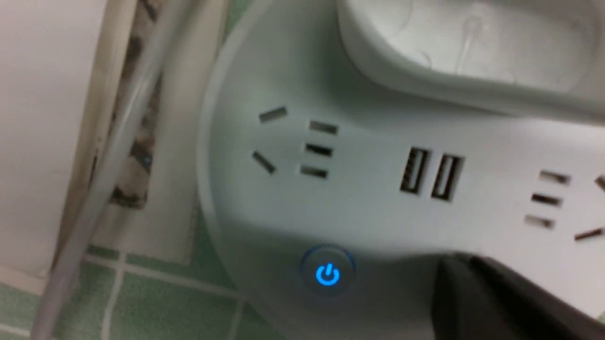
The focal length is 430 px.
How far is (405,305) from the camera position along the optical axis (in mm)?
126

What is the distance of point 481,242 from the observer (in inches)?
4.75

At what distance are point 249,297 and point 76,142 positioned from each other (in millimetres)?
66

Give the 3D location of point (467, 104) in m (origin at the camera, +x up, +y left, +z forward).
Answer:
(0.019, -0.040, 0.111)

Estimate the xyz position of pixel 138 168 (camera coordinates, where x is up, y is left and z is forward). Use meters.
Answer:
(0.003, 0.060, 0.148)

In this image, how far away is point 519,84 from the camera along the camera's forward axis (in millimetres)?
115

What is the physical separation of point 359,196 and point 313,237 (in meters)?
0.018

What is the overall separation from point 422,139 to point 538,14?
0.044 m

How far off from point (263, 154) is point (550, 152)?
0.077 m

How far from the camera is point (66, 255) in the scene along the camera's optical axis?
12.4cm

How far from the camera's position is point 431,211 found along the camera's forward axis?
0.120m

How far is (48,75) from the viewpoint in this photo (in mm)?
114

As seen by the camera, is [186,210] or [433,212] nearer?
[433,212]

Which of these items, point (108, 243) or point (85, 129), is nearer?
point (85, 129)

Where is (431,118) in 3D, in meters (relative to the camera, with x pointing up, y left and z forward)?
(0.016, -0.032, 0.114)

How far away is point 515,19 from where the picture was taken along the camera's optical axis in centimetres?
11.3

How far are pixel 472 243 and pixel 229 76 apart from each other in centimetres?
8.2

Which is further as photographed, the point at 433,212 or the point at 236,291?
the point at 236,291

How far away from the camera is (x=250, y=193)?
0.123 metres

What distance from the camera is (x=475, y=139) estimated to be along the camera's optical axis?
0.377 ft

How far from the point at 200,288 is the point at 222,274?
1.0 cm
